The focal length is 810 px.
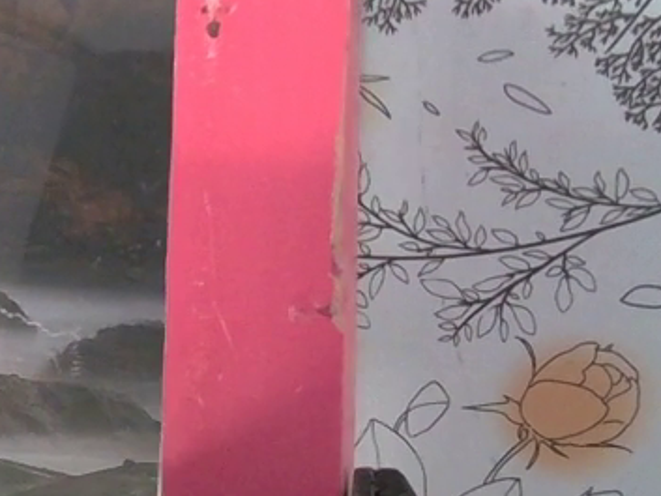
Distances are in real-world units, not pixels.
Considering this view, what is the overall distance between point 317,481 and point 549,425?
2.63 inches

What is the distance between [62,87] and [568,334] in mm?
103

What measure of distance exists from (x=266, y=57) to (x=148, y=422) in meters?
0.077

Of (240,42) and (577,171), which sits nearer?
(240,42)

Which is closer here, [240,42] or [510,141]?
[240,42]

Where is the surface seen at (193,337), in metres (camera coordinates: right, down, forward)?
(-0.015, 0.010, 0.085)

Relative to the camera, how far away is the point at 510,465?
0.456 ft

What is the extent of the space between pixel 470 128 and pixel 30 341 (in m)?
0.089

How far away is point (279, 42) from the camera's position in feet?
0.298

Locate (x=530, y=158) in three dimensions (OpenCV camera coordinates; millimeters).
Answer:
(34, -15, 146)

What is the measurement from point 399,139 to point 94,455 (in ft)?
0.260

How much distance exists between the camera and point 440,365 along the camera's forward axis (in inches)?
5.60

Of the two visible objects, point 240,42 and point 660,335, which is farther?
point 660,335

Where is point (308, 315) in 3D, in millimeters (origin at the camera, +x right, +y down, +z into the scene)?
(-3, 7, 86)

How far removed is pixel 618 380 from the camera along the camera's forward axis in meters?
0.140

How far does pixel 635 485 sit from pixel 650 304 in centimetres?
2.9

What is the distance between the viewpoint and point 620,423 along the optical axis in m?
0.139

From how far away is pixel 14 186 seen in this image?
150 millimetres

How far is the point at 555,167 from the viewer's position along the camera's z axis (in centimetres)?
14.6

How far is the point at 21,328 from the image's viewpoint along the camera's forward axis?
0.145 m

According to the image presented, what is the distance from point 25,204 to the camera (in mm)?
149
